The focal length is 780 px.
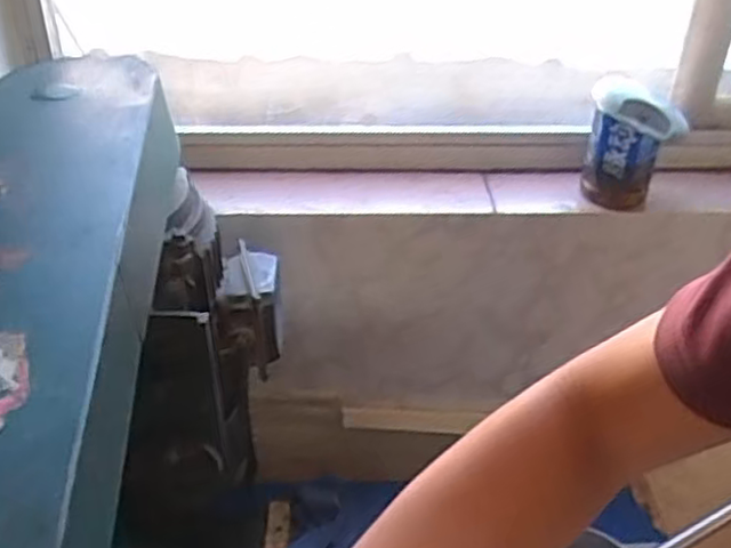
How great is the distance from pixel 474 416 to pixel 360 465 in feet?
0.64

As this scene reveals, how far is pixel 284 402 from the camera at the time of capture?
1.14 metres

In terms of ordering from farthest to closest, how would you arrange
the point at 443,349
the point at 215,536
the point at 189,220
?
the point at 443,349 > the point at 215,536 > the point at 189,220

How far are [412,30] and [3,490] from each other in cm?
84.3

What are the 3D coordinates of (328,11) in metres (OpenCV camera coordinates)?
(-0.048, -0.338, 1.005)

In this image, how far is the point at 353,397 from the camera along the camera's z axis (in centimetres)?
112.4

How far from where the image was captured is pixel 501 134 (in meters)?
1.04

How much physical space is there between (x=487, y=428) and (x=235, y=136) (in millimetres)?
674

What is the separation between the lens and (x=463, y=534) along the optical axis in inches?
17.17

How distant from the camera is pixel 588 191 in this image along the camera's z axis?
993 mm

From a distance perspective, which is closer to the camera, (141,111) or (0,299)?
(0,299)

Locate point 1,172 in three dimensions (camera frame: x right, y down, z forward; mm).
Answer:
(-264, -73, 566)

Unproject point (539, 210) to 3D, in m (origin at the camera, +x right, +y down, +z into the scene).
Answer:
(0.226, -0.082, 1.013)

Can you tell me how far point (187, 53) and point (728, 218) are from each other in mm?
729

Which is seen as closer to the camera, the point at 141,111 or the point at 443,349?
the point at 141,111

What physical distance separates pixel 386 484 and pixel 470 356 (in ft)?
0.78

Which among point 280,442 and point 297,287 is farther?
point 280,442

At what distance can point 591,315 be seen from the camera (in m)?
1.04

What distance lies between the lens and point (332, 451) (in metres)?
1.18

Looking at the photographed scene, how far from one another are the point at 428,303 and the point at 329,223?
0.579ft

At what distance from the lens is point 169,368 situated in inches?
27.60

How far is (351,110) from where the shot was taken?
41.07 inches

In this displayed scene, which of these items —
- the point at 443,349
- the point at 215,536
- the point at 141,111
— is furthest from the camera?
the point at 443,349
